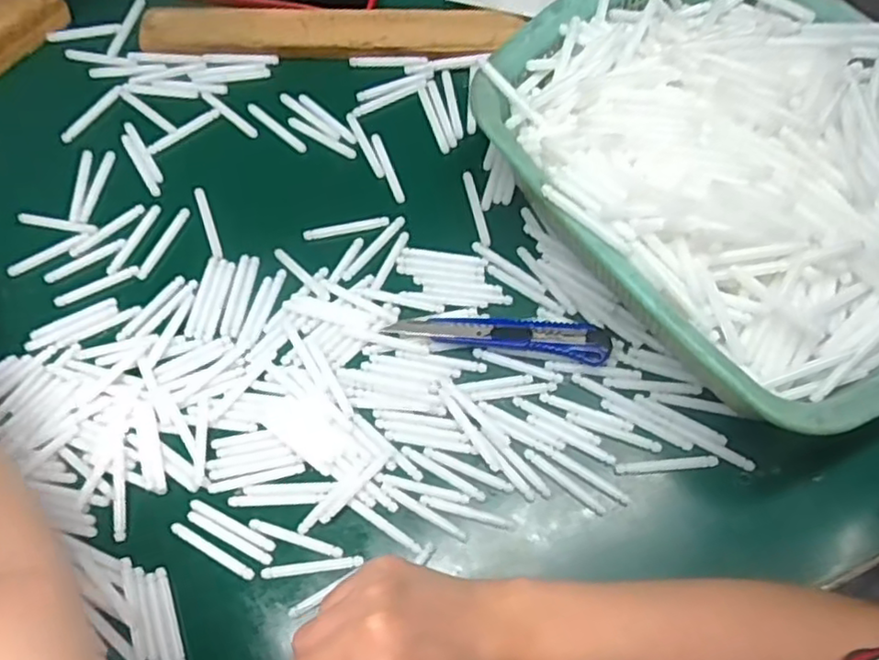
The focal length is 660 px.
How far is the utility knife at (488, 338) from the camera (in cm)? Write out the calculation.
Edges: (390, 326), (610, 353)
Actual size across the view ≈ 13.9 cm
Size in pixels = √((610 − 390)² + (353 − 326)²) = 222 px
Distance from the camera = focal length × actual size / size in pixels = 660 × 13.9 / 222 = 41.3 cm
